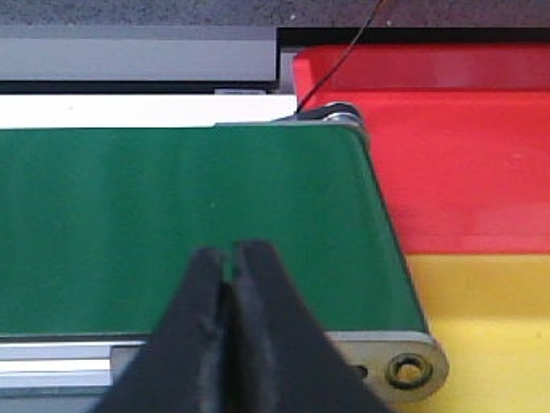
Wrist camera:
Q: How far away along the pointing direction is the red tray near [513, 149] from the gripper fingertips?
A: Around 37.6 centimeters
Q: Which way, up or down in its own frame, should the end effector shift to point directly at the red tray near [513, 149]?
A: Down
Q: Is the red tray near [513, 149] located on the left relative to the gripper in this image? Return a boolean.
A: False
